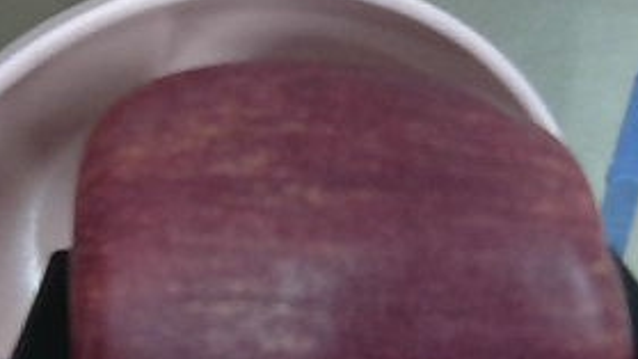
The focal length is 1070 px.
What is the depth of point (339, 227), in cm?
12.5
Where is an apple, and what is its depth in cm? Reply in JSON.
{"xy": [351, 325], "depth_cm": 11.9}
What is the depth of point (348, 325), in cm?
11.9
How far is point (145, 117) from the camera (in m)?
0.144
